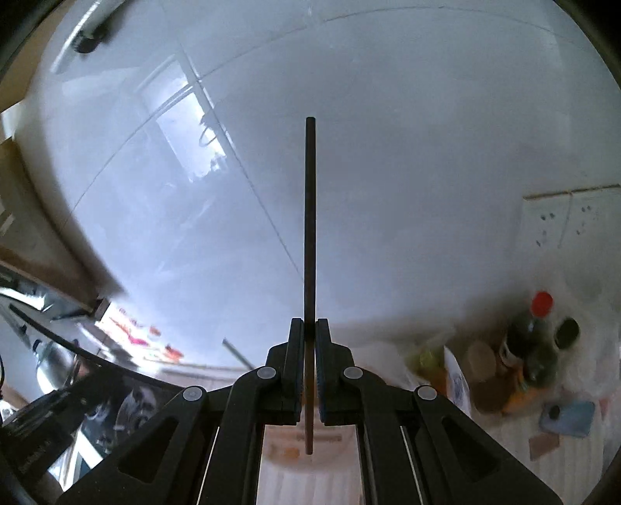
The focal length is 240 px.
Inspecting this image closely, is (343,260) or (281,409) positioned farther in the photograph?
(343,260)

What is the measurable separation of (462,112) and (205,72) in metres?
0.233

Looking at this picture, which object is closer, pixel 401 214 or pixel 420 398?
pixel 420 398

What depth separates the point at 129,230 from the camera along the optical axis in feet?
0.911

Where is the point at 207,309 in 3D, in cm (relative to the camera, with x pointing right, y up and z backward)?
(-18.1, -7.9, -37.1)

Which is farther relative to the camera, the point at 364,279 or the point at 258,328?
the point at 258,328

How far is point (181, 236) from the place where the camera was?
274mm

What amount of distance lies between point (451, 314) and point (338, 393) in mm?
320

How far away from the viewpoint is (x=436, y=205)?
0.213 m

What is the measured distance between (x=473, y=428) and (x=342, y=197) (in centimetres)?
20.9

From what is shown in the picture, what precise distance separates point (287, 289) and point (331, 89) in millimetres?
239

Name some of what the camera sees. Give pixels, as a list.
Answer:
- blue phone [571, 418]
- thin dark chopstick [309, 218]

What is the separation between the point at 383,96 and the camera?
0.517 ft

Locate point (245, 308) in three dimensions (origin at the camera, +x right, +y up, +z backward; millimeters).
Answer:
(-107, -72, -353)

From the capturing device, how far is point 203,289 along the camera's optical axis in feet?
1.112

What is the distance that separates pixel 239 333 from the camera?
401mm

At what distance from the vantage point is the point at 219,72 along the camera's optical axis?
151mm

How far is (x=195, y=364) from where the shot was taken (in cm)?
54.0
